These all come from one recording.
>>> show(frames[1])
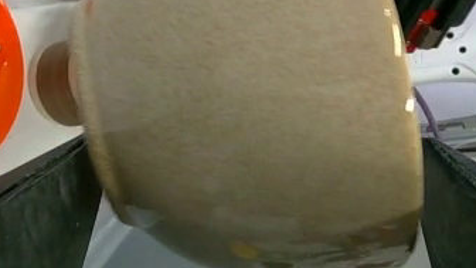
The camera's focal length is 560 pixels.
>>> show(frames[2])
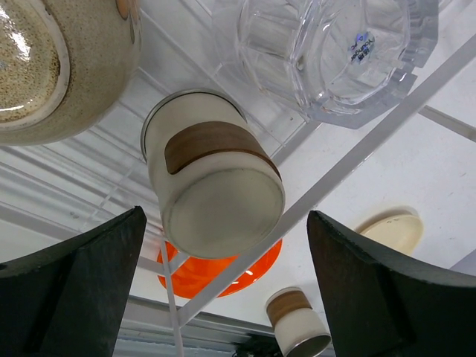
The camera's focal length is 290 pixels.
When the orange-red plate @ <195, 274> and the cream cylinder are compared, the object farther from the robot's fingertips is the orange-red plate.
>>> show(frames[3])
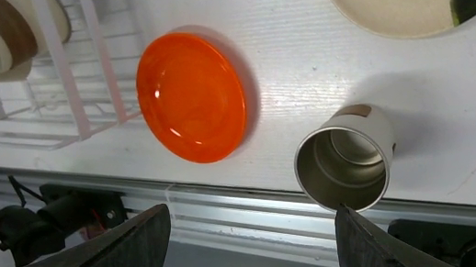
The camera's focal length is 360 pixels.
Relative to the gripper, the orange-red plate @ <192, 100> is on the left.
